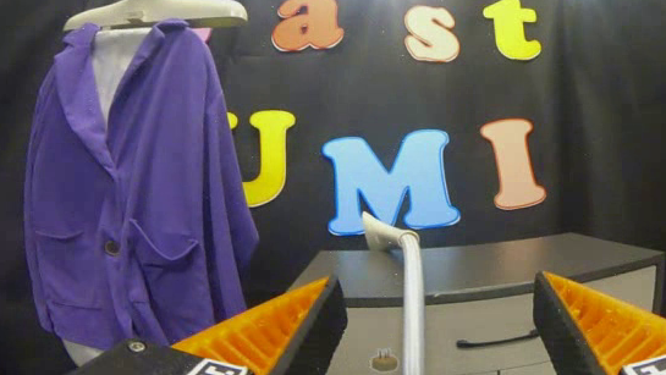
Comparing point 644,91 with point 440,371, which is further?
point 644,91

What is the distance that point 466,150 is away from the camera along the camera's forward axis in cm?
104.3

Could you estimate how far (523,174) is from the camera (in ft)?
3.328

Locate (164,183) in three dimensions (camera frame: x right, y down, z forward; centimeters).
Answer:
(-23.2, 0.5, 51.7)

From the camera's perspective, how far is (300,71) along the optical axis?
1.140 m

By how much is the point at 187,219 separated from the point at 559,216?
943 millimetres

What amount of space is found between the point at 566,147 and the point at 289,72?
2.815ft

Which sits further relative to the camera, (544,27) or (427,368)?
(544,27)

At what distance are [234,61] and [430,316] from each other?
1.021 metres

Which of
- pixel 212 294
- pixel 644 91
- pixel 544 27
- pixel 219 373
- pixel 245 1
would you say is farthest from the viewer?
pixel 245 1

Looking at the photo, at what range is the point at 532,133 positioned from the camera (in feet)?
3.360

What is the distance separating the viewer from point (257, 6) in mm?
1185

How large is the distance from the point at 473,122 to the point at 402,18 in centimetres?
44.8

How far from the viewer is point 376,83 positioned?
3.623 feet

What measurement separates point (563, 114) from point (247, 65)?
975 mm

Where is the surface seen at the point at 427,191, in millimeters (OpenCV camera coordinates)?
(246, 14, 1042)

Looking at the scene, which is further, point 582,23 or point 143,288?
point 582,23

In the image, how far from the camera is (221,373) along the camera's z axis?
86mm

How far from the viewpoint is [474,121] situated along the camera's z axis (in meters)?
1.052

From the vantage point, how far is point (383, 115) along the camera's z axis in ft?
3.570

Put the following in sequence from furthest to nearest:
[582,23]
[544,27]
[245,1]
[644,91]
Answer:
[245,1] → [544,27] → [582,23] → [644,91]

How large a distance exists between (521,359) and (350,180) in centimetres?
72.1

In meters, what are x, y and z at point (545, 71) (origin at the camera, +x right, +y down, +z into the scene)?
(0.641, -0.394, 1.042)
